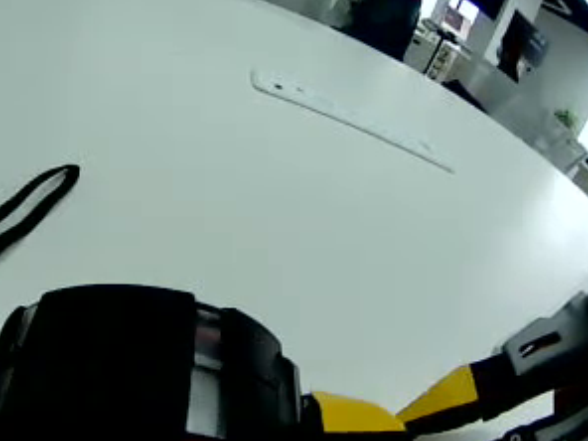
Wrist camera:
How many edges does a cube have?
Twelve edges

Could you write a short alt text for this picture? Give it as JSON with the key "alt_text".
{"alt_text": "A gripper with yellow tips over a white table holding a thin pale strip and a black loop, with a room in the background."}

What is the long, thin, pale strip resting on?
It is lying on the white tabletop.

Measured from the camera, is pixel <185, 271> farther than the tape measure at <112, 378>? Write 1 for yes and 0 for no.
1

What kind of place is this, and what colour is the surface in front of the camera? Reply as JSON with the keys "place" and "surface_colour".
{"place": "office-like room", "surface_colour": "white"}

